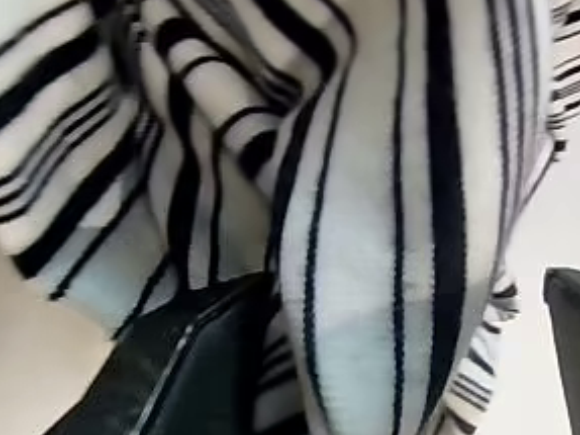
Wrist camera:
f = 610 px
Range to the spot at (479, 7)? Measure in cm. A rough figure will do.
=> 7cm
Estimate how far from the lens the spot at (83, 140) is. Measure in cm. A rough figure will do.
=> 10cm
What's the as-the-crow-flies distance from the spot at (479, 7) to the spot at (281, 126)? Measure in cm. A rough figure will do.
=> 3cm
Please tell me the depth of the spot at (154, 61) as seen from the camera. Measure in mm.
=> 95mm
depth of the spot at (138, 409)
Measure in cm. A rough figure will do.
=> 6cm
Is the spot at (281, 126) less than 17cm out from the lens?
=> Yes
